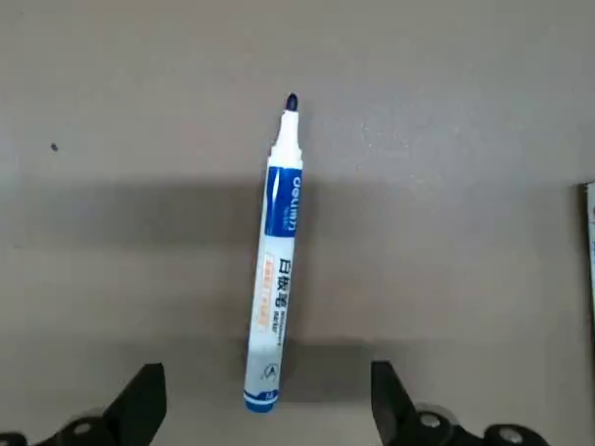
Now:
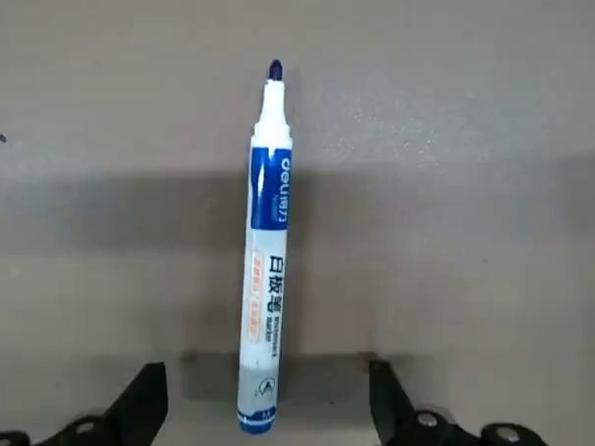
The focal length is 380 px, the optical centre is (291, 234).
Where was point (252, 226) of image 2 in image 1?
[266, 232]
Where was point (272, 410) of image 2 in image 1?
[275, 392]
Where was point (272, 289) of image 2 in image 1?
[280, 287]
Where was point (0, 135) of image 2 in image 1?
[53, 144]
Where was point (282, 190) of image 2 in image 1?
[292, 203]
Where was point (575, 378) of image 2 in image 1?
[540, 374]
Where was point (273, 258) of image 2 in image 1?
[282, 261]
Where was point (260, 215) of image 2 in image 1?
[273, 224]
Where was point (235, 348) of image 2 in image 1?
[245, 335]
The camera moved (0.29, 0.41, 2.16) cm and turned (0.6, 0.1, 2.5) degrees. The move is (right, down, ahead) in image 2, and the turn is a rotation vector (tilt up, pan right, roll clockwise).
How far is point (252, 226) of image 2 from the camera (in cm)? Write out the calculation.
Match in image 1: (266, 232)
Lens distortion: small
Without the rotation = (266, 232) rotated by (-0.6, -0.1, -2.5) degrees = (265, 237)
Parallax in x = 265 - 252 = 13 px
Pixels from centre = 265 - 291 = -26 px
Depth = (focal length × move right - pixels from centre × move ahead) / parallax = (380 × 0.29 - (-26) × 2.16) / 13 = (110.2 - (-56.16)) / 13 = 166.36 / 13 = 12.8 cm
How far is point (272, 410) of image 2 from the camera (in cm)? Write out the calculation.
Match in image 1: (275, 392)
Lens distortion: small
Without the rotation = (275, 392) rotated by (-0.6, -0.1, -2.5) degrees = (281, 397)
Parallax in y = 397 - 410 = -13 px
Pixels from centre = 397 - 234 = 163 px
Depth = (focal length × move down - pixels from centre × move ahead) / parallax = (380 × 0.41 - 163 × 2.16) / (-13) = (155.8 - 352.08) / (-13) = -196.28 / (-13) = 15.1 cm
